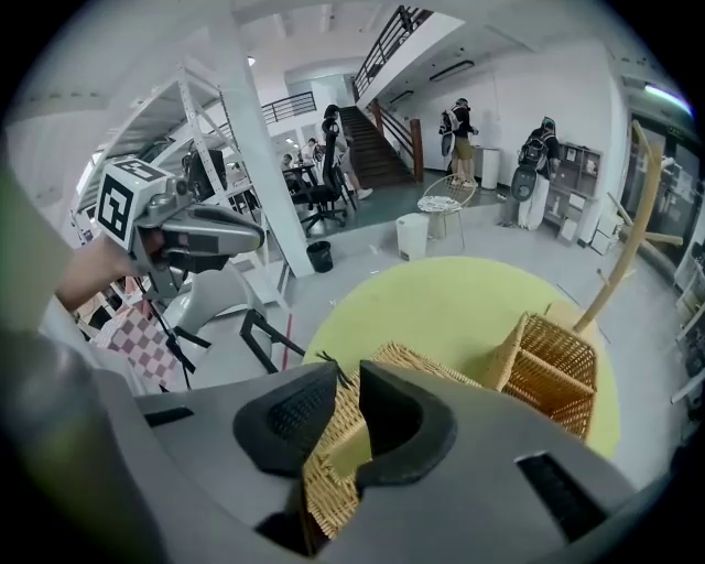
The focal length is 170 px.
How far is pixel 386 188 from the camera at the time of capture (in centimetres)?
295.3

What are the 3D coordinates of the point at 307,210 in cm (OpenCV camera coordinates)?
(-58.9, -96.6, 219.4)

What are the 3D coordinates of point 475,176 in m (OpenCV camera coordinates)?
(2.608, -2.157, 2.665)

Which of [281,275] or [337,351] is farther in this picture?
[281,275]

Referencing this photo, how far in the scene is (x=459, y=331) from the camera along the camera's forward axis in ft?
0.848

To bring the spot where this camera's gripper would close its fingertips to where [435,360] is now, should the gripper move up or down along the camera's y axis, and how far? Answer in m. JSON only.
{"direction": "down", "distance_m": 0.075}

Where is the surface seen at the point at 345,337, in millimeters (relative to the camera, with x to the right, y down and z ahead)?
(-9, 108, 303)

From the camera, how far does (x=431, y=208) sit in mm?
1360

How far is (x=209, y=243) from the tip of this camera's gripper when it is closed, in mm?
165

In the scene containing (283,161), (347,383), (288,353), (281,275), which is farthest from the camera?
(283,161)

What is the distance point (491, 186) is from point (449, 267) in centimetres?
328.8

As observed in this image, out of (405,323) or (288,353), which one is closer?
(405,323)

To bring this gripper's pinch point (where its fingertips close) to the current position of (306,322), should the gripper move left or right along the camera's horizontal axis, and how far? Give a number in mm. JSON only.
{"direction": "left", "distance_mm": 354}

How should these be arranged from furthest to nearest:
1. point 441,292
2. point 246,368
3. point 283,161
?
1. point 283,161
2. point 246,368
3. point 441,292

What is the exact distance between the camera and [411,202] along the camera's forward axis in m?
2.154

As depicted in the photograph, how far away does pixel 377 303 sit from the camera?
0.351 meters

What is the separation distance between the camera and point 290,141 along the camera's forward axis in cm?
510.7

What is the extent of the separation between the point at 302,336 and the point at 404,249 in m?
1.220

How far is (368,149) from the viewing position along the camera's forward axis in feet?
11.321

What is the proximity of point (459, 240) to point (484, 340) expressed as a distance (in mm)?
1929

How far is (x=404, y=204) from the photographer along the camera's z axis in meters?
2.116

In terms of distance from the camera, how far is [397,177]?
3.225 m

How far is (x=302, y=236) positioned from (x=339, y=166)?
1041mm

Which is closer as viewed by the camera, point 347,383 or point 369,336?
point 347,383

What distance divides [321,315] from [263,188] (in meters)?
1.190

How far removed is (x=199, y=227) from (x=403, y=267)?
1.352ft

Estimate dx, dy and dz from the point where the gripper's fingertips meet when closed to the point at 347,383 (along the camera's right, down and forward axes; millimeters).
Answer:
(3, 106, 126)
